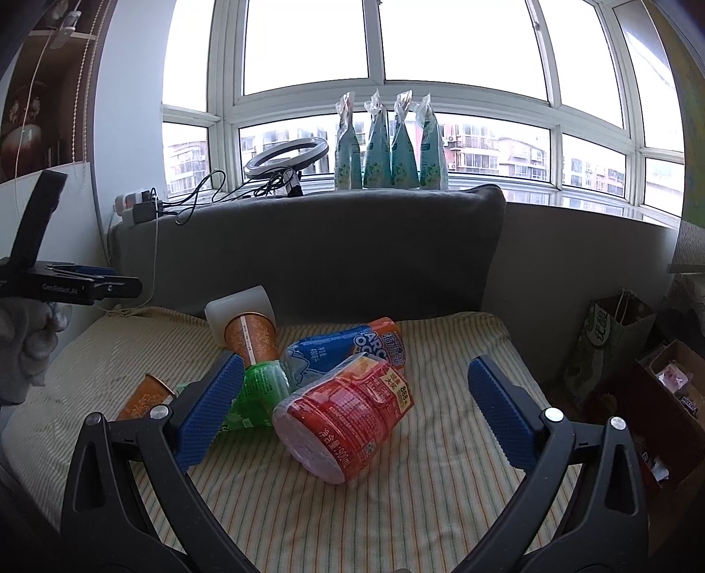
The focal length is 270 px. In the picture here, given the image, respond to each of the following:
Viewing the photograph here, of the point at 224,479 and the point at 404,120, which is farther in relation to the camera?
the point at 404,120

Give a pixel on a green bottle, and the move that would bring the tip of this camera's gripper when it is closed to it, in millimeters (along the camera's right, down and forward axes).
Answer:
(256, 397), offset (-91, 72, 92)

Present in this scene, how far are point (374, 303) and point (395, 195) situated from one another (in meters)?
0.179

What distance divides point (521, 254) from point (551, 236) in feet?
0.245

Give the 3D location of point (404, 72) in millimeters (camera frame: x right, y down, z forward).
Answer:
(224, -926, 951)

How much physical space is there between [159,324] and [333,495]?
18.19 inches

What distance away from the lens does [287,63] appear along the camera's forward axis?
937 mm

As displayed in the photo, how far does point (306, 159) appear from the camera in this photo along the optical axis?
0.635 metres

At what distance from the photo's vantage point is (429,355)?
329mm

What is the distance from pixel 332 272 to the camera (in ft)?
1.447

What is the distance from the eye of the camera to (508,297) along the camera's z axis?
0.447m

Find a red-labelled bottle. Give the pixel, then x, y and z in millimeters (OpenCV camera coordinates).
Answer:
(348, 423), at (-4, 100, 169)

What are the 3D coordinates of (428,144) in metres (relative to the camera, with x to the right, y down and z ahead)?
(0.159, -0.290, 0.521)

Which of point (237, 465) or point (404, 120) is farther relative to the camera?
point (404, 120)

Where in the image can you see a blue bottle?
[348, 348]

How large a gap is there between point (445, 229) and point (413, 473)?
33.9cm

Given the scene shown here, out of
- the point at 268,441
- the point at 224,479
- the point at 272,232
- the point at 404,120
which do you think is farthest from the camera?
the point at 404,120

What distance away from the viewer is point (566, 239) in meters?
0.392

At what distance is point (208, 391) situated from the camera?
0.252 ft

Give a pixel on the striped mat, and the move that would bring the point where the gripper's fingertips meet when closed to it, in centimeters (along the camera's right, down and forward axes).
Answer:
(419,507), offset (5.1, 14.6, 2.5)

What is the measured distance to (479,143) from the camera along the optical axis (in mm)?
1056
